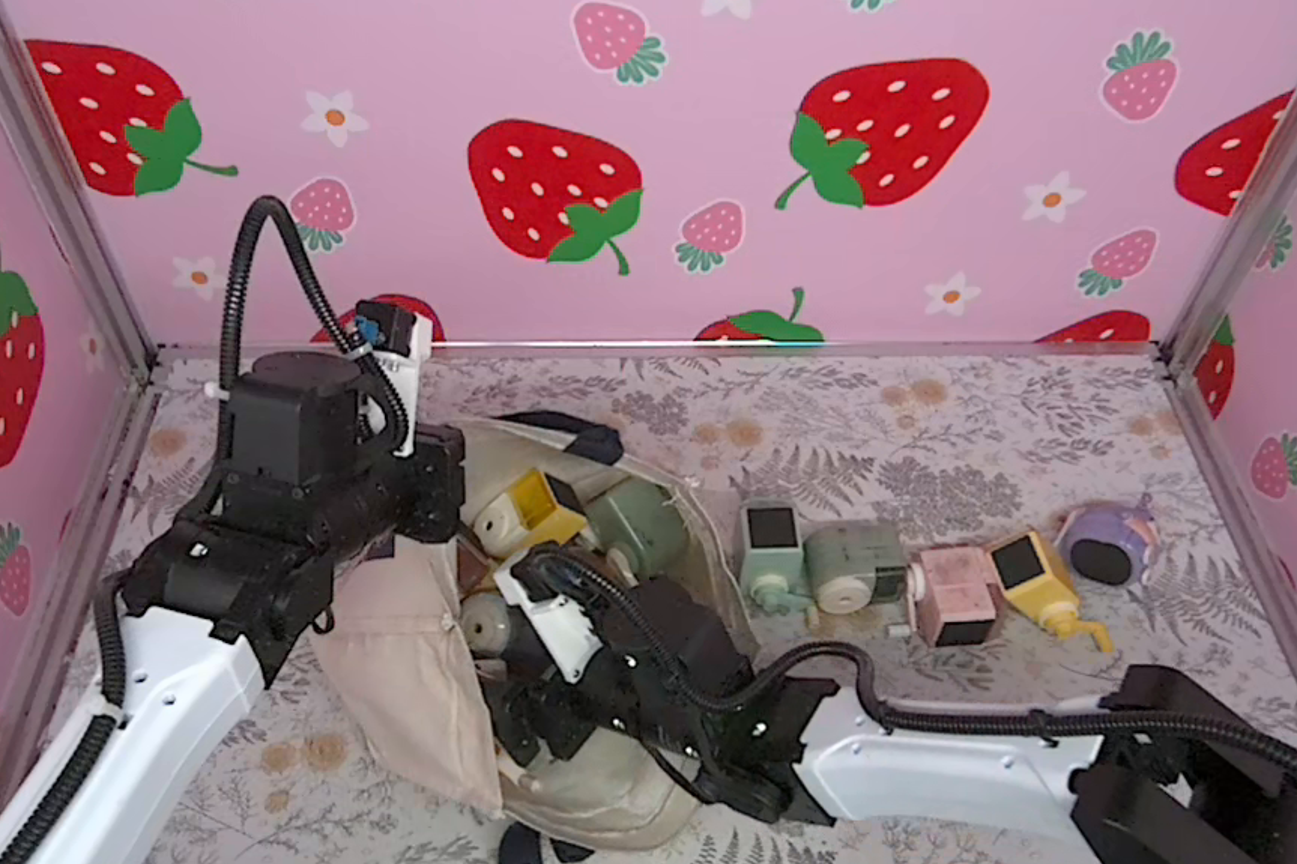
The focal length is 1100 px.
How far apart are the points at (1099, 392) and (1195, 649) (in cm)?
32.0
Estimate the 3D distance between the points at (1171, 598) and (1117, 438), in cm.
20.0
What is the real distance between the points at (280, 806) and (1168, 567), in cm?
84.7
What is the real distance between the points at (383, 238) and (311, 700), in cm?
49.0
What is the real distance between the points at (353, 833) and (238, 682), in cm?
42.8
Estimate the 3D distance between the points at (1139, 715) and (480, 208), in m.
0.816
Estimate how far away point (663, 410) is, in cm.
118.4
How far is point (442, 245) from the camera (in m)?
1.170
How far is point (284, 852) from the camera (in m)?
0.885
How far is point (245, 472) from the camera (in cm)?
57.1
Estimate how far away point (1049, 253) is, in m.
1.179
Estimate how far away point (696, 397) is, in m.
1.201
